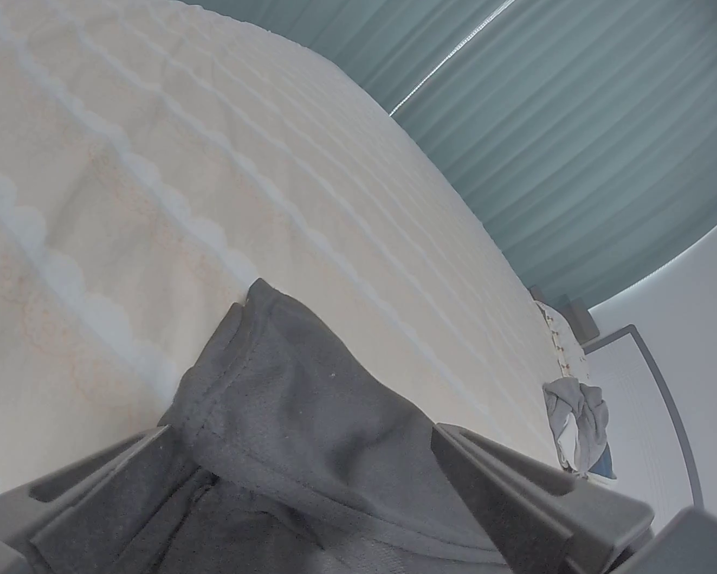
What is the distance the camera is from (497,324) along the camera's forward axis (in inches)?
20.39

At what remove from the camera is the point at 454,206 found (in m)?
0.870

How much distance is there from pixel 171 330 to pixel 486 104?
1628 mm

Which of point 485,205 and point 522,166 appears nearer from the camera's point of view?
point 522,166

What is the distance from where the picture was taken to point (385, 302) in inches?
9.71

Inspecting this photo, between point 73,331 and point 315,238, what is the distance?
0.171 meters

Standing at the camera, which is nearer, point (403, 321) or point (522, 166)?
point (403, 321)

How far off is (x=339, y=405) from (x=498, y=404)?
0.294m

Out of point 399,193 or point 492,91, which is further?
point 492,91

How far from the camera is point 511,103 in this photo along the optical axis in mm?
1194

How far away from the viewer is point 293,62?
0.539m

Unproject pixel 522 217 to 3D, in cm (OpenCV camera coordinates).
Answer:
(92.6, -38.3, 149.2)

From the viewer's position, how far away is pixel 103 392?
71 mm

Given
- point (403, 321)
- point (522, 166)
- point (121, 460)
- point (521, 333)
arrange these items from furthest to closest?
point (522, 166), point (521, 333), point (403, 321), point (121, 460)

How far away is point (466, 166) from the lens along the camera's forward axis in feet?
4.660

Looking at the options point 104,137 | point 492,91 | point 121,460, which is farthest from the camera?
point 492,91

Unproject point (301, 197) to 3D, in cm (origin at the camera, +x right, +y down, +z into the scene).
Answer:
(-4.7, -7.7, 23.2)

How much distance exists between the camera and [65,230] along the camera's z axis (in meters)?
0.080

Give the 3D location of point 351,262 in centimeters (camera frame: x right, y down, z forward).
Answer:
(-0.6, -2.1, 23.8)

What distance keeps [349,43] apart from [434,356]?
1.598 meters

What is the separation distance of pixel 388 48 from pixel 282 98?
127.5cm

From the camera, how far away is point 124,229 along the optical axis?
10.4 cm

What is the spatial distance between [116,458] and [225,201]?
0.514ft
